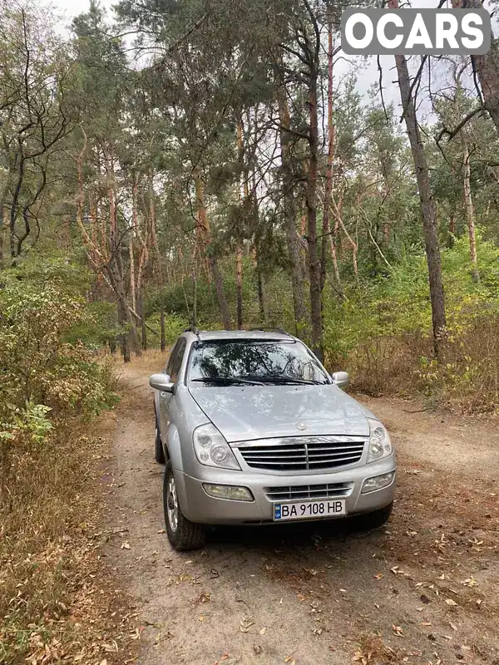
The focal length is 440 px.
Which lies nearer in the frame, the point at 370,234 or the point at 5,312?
the point at 5,312

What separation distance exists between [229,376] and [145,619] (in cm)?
225

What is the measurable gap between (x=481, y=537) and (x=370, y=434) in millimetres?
1339

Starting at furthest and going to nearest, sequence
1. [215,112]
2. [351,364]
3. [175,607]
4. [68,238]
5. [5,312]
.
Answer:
[68,238], [351,364], [215,112], [5,312], [175,607]

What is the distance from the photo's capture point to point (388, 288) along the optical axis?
21906 millimetres

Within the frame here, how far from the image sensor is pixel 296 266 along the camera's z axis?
528 inches

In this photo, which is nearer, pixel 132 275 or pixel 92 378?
pixel 92 378

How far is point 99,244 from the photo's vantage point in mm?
27859

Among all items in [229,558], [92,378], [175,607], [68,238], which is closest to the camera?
[175,607]

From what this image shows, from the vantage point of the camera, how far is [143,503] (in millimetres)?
4793

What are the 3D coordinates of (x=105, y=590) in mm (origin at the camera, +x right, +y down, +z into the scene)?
(-1024, 1833, 3148)

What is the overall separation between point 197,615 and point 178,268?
44.1 meters

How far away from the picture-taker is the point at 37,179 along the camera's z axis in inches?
670

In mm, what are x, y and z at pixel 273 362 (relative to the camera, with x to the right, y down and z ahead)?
(261, 325, 4887)

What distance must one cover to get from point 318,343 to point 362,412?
310 inches

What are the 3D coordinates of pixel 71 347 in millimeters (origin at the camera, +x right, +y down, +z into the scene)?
(-2731, 223, 6789)

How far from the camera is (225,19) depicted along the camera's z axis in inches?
316

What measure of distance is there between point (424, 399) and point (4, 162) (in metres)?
14.6

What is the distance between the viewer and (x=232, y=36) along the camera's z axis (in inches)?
322

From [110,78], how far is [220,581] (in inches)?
528

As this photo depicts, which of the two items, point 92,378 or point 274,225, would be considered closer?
point 92,378

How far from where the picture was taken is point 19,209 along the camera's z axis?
14734mm

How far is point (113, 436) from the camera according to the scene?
8117 millimetres
